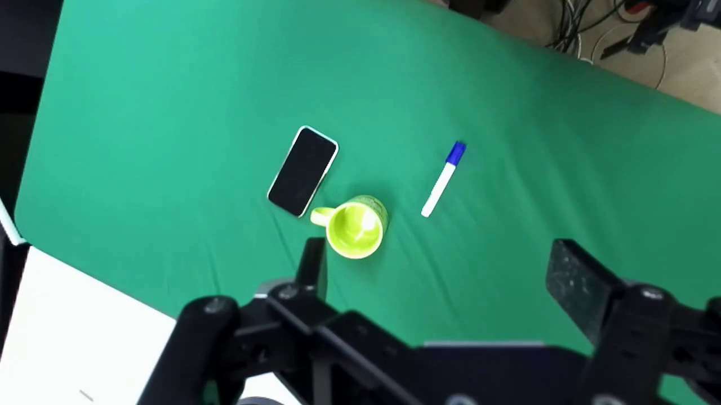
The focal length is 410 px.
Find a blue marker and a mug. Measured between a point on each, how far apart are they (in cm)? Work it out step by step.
Blue marker: pixel (459, 148), depth ~ 65.7 cm
Mug: pixel (354, 223), depth ~ 70.7 cm
Difference in the image plane ~ 20.8 cm
Depth difference = 70.7 - 65.7 = 5.0 cm
Straight-line distance = sqrt(difference in the image plane**2 + depth difference**2) = sqrt(20.8**2 + 5.0**2) = 21.4 cm
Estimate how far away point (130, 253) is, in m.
0.801
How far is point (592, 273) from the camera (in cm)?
13.0
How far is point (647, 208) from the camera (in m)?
0.633
